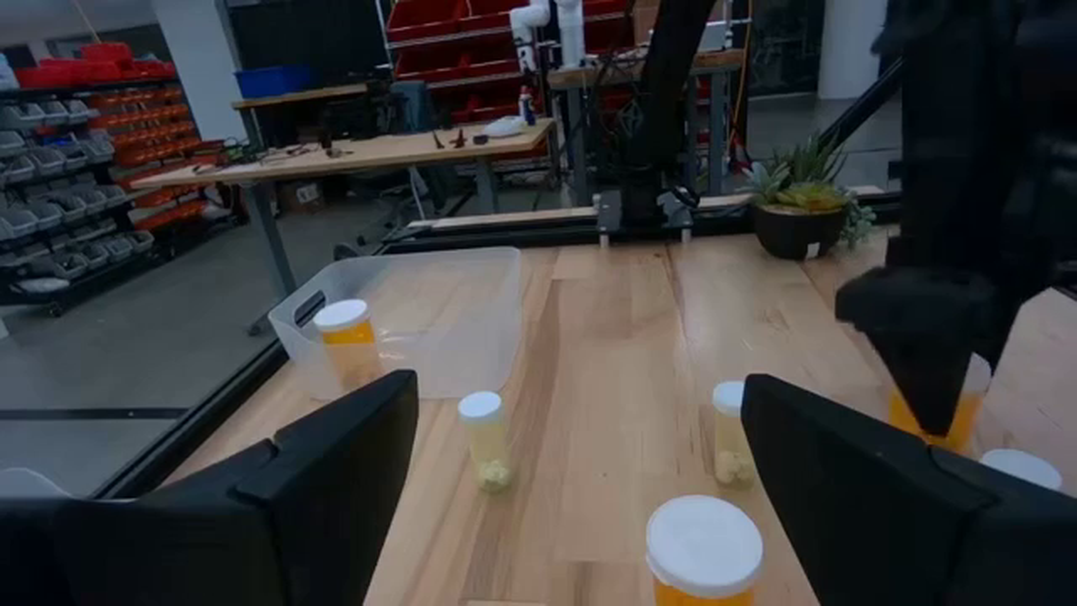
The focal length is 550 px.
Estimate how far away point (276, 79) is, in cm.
342.4
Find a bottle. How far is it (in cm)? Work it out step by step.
Pixel: (704, 547)
Edge pixels: (647, 550), (764, 550)
Span in the image = 764 - 647 = 117 px
Real span: about 4.5 cm
Distance = focal length * real span / span in the image = 550 * 4.5 / 117 = 21.2 cm
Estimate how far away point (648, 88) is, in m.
0.593
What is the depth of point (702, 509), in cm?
23.0
